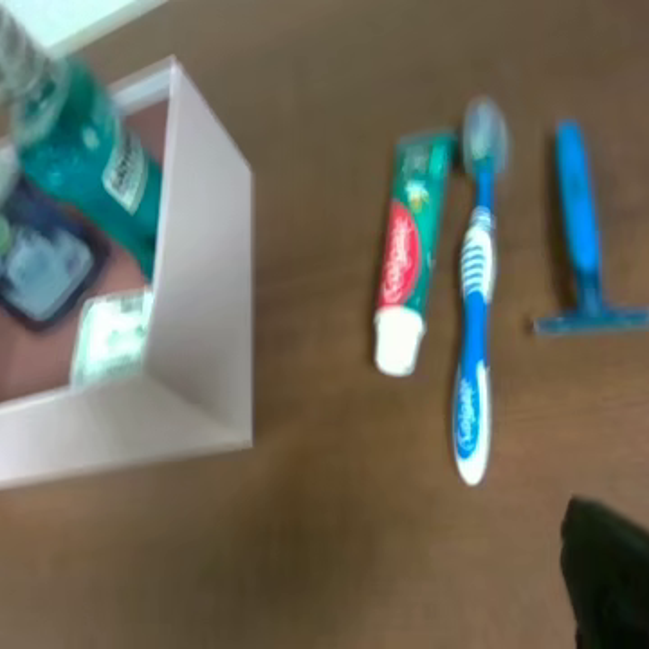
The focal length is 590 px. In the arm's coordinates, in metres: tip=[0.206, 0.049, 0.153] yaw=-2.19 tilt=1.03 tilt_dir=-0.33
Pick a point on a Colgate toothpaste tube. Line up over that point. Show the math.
Colgate toothpaste tube: at (422, 163)
Going straight down, the gripper lands at: (440, 613)
Gap right in the image ~ 0.027 m, after correcting for the viewing angle (in raw pixels, the point is left of the landing spot)
Gap up in the image ~ 0.216 m
Image right, in the arm's axes = (cos(yaw), sin(yaw)) = (cos(-2.19), sin(-2.19)) = (-0.580, -0.814)
Image up, in the arm's axes = (-sin(yaw), cos(yaw)) = (0.814, -0.580)
Move = gap right * image right + gap up * image up = 0.027 * (-0.580, -0.814) + 0.216 * (0.814, -0.580) = (0.160, -0.147) m
Goal = tip + move = (0.206, 0.049) + (0.160, -0.147) = (0.366, -0.098) m
Distance to move = sqrt(0.160**2 + (-0.147)**2) = 0.217 m
Lined up already (within 0.02 m)? 0.217 >= 0.02, so no
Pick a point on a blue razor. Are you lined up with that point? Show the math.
Blue razor: at (594, 318)
Going straight down, the gripper lands at: (440, 613)
Gap right in the image ~ 0.081 m
Gap up in the image ~ 0.107 m
Image right, in the arm's axes = (cos(yaw), sin(yaw)) = (cos(-2.19), sin(-2.19)) = (-0.580, -0.814)
Image up, in the arm's axes = (-sin(yaw), cos(yaw)) = (0.814, -0.580)
Move = gap right * image right + gap up * image up = 0.081 * (-0.580, -0.814) + 0.107 * (0.814, -0.580) = (0.040, -0.128) m
Goal = tip + move = (0.206, 0.049) + (0.040, -0.128) = (0.246, -0.079) m
Distance to move = sqrt(0.040**2 + (-0.128)**2) = 0.134 m
Lined up (within 0.02 m)? 0.134 >= 0.02, so no
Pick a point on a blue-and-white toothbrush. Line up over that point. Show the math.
Blue-and-white toothbrush: at (485, 132)
Going straight down, the gripper lands at: (440, 613)
Gap right in the image ~ 0.060 m
Gap up in the image ~ 0.214 m
Image right, in the arm's axes = (cos(yaw), sin(yaw)) = (cos(-2.19), sin(-2.19)) = (-0.580, -0.814)
Image up, in the arm's axes = (-sin(yaw), cos(yaw)) = (0.814, -0.580)
Move = gap right * image right + gap up * image up = 0.060 * (-0.580, -0.814) + 0.214 * (0.814, -0.580) = (0.139, -0.173) m
Goal = tip + move = (0.206, 0.049) + (0.139, -0.173) = (0.345, -0.124) m
Distance to move = sqrt(0.139**2 + (-0.173)**2) = 0.222 m
Lined up already (within 0.02 m)? 0.222 >= 0.02, so no
